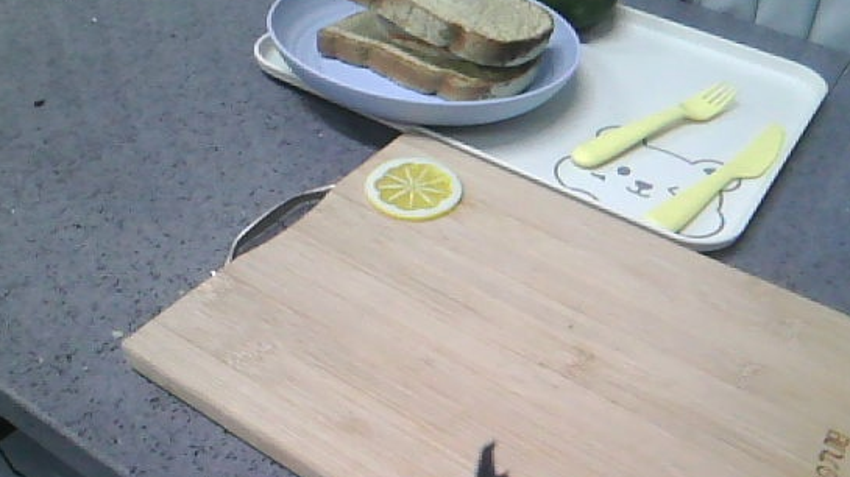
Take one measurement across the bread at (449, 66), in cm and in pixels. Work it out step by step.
Actual span ≈ 15.3 cm
Opposite edges: (320, 30), (524, 87)
Span in pixels = sqrt((524 - 320)^2 + (87 - 30)^2) = 212 px
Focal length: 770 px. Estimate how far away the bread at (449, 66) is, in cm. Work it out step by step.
Depth = focal length * actual span / span in pixels = 770 * 15.3 / 212 = 55.6 cm
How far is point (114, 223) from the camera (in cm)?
44.9
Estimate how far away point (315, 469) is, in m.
0.33
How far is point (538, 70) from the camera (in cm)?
55.8
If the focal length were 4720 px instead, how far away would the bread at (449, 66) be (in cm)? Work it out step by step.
Depth = focal length * actual span / span in pixels = 4720 * 15.3 / 212 = 340.6 cm
